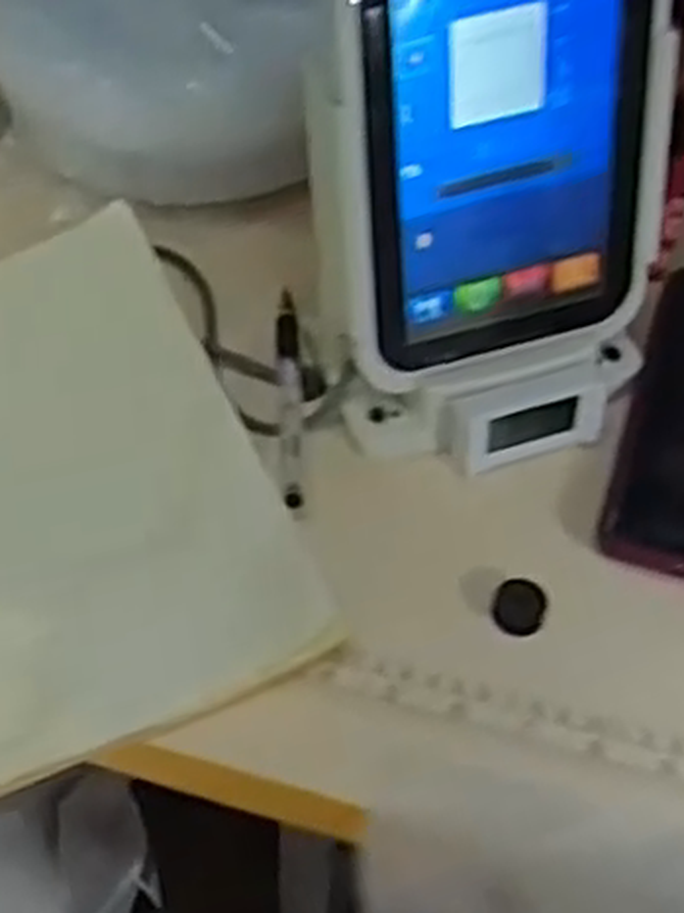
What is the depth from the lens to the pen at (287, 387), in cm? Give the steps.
Edges: (286, 288), (293, 511)
True span parallel to the image plane ≈ 9.7 cm
Span in pixels = √((293 - 286)² + (511 - 288)²) = 223 px
Focal length ≈ 1220 px
Depth = focal length × true span / span in pixels = 1220 × 9.7 / 223 = 53.1 cm
